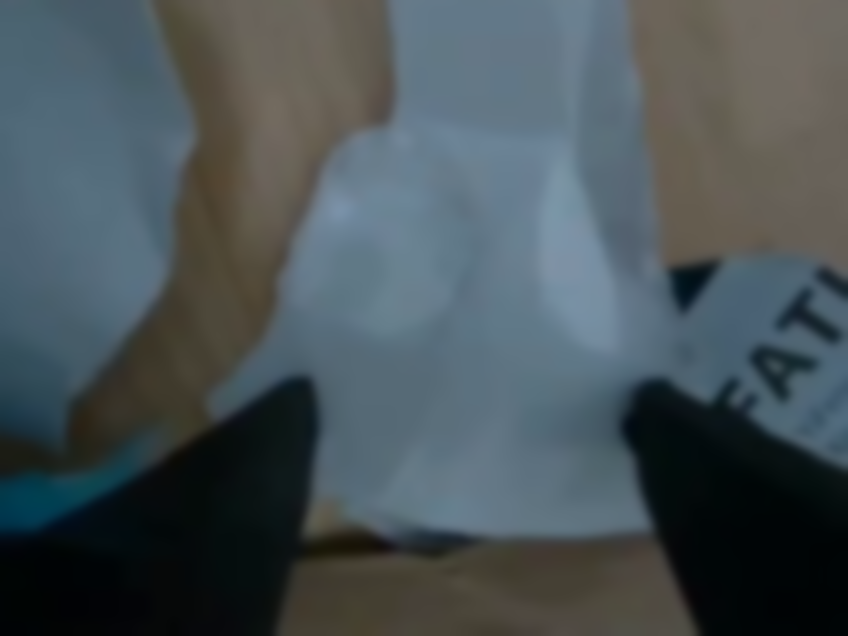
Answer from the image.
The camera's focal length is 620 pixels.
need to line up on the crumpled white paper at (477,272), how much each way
2 millimeters right and 22 millimeters up.
